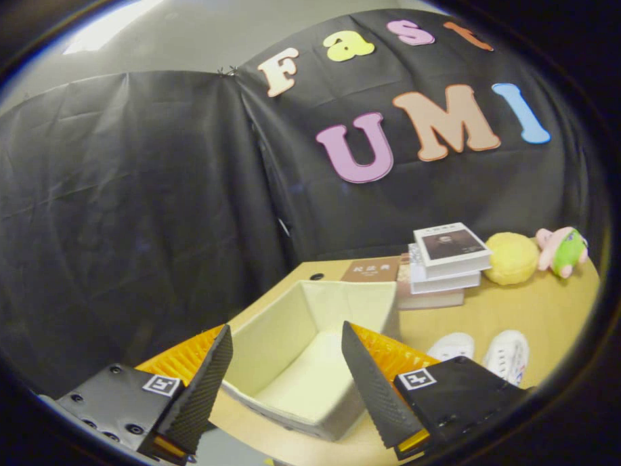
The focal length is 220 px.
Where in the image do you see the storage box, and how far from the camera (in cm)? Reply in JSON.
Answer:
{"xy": [309, 341], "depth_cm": 40.7}

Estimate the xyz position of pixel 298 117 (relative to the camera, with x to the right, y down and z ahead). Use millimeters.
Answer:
(-49, -710, 1042)

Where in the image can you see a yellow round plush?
[511,257]

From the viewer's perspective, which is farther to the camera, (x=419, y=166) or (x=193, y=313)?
(x=419, y=166)

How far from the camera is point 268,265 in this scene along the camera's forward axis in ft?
3.415

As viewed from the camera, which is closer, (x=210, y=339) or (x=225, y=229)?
(x=210, y=339)

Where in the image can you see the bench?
(526,307)

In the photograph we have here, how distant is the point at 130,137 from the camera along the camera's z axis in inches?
22.52

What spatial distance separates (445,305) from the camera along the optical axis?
418 mm

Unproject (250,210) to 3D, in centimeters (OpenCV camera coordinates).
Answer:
(-27.9, -12.1, 102.0)

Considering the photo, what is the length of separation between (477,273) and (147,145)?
1.151m

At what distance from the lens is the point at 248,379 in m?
0.277

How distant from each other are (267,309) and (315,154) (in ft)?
3.139

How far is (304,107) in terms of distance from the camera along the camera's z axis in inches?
39.53

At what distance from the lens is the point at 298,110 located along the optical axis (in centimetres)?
102.5

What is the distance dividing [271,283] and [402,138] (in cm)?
97.9

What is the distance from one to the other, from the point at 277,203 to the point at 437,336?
0.998 meters

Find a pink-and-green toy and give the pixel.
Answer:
(561, 250)

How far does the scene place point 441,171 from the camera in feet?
2.564

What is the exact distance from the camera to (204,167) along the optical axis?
860mm

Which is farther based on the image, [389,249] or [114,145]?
[389,249]
